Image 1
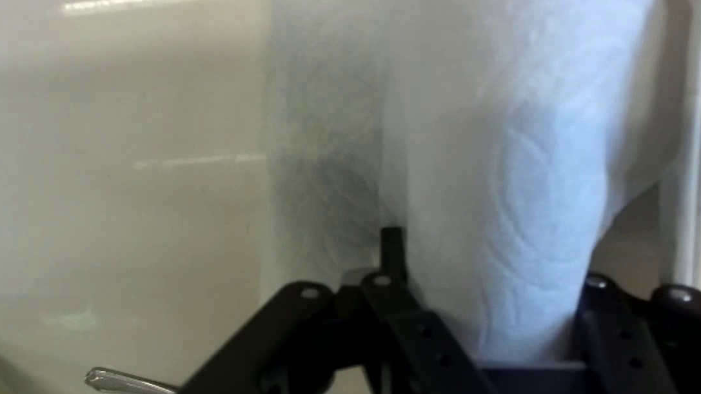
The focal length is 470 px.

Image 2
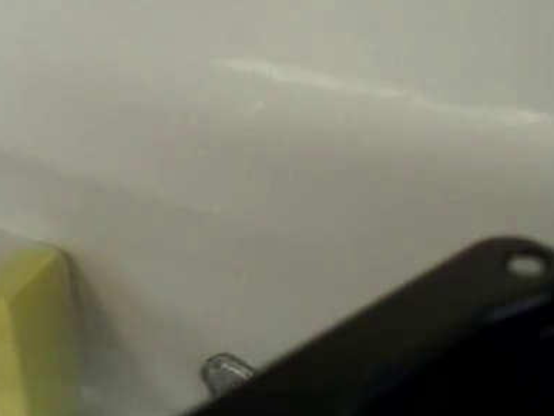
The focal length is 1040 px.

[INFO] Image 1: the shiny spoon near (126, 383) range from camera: 26.8 cm
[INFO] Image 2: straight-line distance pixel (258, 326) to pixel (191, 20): 10.5 cm
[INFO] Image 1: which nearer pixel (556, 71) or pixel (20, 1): pixel (556, 71)
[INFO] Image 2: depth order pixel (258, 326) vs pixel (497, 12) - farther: pixel (258, 326)
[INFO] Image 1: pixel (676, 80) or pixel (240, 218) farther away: pixel (240, 218)
